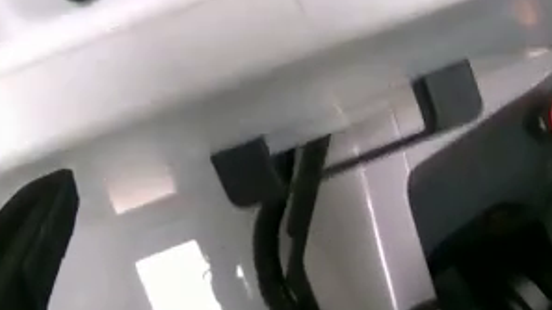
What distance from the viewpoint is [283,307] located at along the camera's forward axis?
16.71 inches

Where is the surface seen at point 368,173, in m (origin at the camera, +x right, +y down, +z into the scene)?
(0.062, 0.014, 0.410)

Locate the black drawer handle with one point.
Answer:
(446, 97)

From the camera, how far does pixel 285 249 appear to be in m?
0.445

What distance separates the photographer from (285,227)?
0.443 meters

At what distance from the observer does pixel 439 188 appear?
1.355 feet

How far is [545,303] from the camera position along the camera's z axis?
0.436 meters

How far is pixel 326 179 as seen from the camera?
1.371 feet

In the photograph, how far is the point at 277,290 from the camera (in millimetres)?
431

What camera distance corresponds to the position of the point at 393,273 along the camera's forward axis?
0.405m
